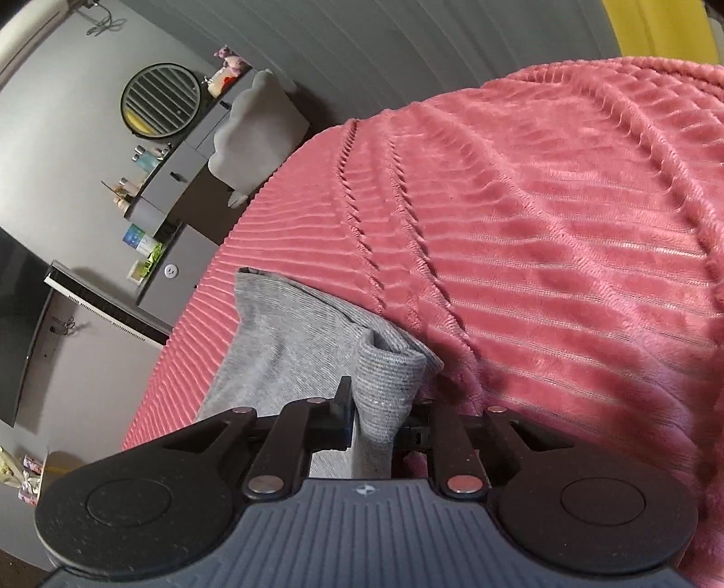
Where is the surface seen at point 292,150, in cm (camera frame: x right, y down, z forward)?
(-27.4, -58.0, 114.6)

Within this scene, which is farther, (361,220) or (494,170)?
(361,220)

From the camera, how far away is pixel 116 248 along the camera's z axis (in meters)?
1.302

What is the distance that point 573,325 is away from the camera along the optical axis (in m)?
0.119

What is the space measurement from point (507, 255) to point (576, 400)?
0.262 ft

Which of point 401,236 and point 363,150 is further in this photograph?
point 363,150

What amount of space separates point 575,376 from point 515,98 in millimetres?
244

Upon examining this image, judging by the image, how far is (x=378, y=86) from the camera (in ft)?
3.232

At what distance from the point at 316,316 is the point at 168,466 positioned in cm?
15.7

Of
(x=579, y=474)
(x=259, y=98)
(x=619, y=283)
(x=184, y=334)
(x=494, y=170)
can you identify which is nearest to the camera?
(x=579, y=474)

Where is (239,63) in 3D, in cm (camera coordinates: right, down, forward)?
(-59.1, -113.1, 118.8)

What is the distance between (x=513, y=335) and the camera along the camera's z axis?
5.44 inches

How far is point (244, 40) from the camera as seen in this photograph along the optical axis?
1024mm

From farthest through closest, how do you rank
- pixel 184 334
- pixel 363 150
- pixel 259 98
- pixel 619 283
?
1. pixel 259 98
2. pixel 184 334
3. pixel 363 150
4. pixel 619 283

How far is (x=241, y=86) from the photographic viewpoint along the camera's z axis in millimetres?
1171

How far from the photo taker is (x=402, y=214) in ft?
0.738

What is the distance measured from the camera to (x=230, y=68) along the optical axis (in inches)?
48.27

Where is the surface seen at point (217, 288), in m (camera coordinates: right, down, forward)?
(-0.199, -0.024, 0.422)

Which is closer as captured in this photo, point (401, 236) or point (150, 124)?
point (401, 236)

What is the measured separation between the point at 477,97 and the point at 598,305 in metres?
0.263

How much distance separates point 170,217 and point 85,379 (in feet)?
3.457

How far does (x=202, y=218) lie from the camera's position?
127.1 centimetres

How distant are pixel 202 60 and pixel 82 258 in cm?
119.8
